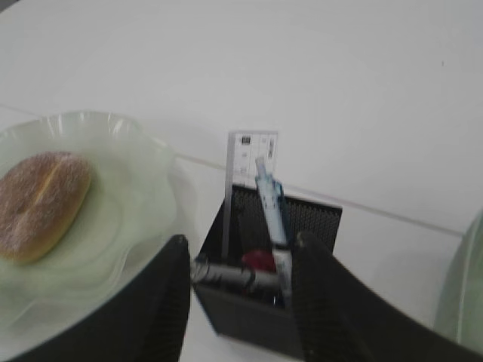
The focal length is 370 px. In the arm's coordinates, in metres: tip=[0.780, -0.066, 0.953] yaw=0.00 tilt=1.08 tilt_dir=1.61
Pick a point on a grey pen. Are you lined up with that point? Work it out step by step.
Grey pen: pixel (235, 277)
Spot straight below the gripper: (257, 358)
Error right in the picture ≈ -0.008 m
Error up in the picture ≈ 0.024 m
Picture right, in the arm's axes = (cos(yaw), sin(yaw)) = (cos(0.00), sin(0.00)) = (1.000, 0.000)
Picture up, in the arm's axes = (-sin(yaw), cos(yaw)) = (0.000, 1.000)
Move = error right × picture right + error up × picture up = -0.008 × (1.000, 0.000) + 0.024 × (0.000, 1.000) = (-0.008, 0.024) m
Goal = tip + move = (0.780, -0.066) + (-0.008, 0.024) = (0.772, -0.042) m
Length of the move = √((-0.008)² + 0.024²) = 0.025 m
Lined up (within 0.02 m)? 0.025 ≥ 0.02, so no
